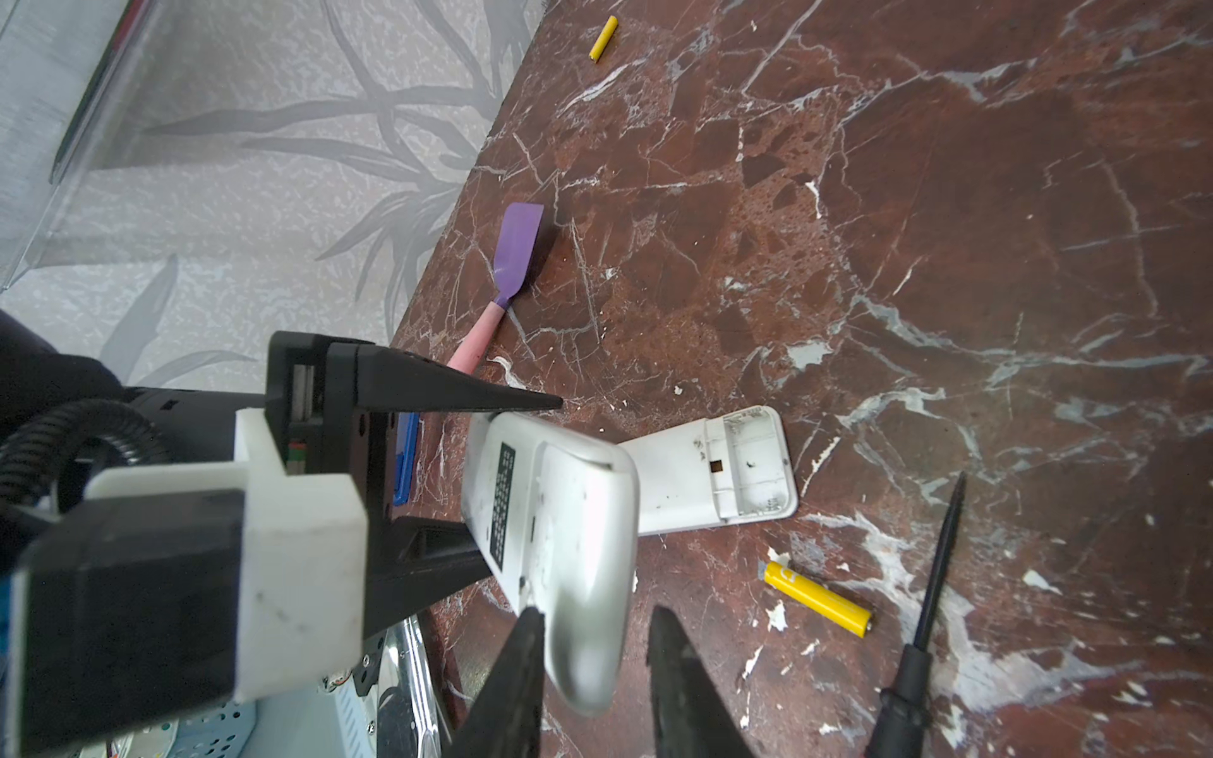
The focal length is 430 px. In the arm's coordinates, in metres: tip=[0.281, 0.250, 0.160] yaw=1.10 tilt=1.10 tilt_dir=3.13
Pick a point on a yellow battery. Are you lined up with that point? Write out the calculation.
Yellow battery: at (781, 577)
Where the gripper would land, going straight down: (585, 626)
Offset right in the image ≈ -0.003 m
Offset up in the image ≈ 0.014 m
Image right, in the arm's axes = (cos(yaw), sin(yaw)) = (cos(1.10), sin(1.10)) = (0.454, 0.891)
Image up, in the arm's axes = (-sin(yaw), cos(yaw)) = (-0.891, 0.454)
Move = offset right × image right + offset up × image up = -0.003 × (0.454, 0.891) + 0.014 × (-0.891, 0.454) = (-0.014, 0.004) m
Target = tip + move = (0.281, 0.250) + (-0.014, 0.004) = (0.267, 0.254) m
Length of the move = √((-0.014)² + 0.004²) = 0.015 m
Lined up (within 0.02 m)? 0.015 < 0.02, so yes
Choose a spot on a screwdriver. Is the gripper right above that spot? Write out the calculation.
Screwdriver: at (903, 719)
Where the gripper would land, going straight down: (585, 626)
Offset right in the image ≈ 0.032 m
Offset up in the image ≈ -0.032 m
Image right, in the arm's axes = (cos(yaw), sin(yaw)) = (cos(1.10), sin(1.10)) = (0.454, 0.891)
Image up, in the arm's axes = (-sin(yaw), cos(yaw)) = (-0.891, 0.454)
Move = offset right × image right + offset up × image up = 0.032 × (0.454, 0.891) + (-0.032) × (-0.891, 0.454) = (0.043, 0.014) m
Target = tip + move = (0.281, 0.250) + (0.043, 0.014) = (0.324, 0.264) m
Length of the move = √(0.043² + 0.014²) = 0.045 m
Lined up (within 0.02 m)? 0.045 ≥ 0.02, so no
